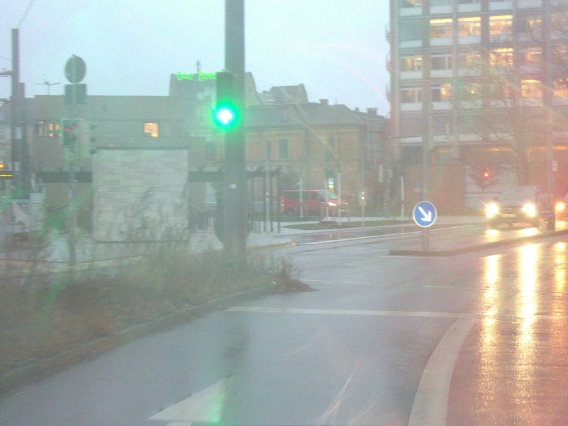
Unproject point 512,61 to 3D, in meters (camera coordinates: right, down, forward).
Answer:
(5.24, -3.45, 27.87)

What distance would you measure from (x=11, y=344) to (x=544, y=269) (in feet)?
64.8

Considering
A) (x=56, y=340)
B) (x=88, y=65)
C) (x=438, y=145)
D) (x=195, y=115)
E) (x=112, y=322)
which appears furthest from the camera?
(x=195, y=115)

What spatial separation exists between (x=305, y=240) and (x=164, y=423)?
20.5m

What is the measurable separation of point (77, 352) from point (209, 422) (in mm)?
2927

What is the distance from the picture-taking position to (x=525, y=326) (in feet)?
91.0

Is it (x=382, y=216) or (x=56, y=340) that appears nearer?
(x=56, y=340)

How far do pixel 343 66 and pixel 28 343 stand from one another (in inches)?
762

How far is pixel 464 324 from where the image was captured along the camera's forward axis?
2815cm

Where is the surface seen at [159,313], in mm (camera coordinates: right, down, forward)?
(-1361, 1097, 13291)

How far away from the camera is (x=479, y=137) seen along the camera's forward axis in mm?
28141

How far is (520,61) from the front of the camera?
2783 cm

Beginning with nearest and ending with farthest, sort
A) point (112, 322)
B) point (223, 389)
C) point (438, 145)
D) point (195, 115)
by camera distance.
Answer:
point (223, 389)
point (112, 322)
point (438, 145)
point (195, 115)

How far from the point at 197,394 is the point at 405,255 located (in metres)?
19.6

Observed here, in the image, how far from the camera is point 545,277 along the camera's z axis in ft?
91.0

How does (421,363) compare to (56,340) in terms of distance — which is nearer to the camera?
(56,340)

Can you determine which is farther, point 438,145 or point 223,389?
point 438,145

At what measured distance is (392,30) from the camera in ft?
92.0

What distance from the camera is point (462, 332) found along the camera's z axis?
91.9ft

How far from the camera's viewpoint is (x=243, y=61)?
1833 centimetres

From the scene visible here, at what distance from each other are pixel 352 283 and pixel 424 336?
6.73 feet

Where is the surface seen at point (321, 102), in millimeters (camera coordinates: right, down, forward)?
(869, -2555, 28371)

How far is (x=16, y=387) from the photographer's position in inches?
348
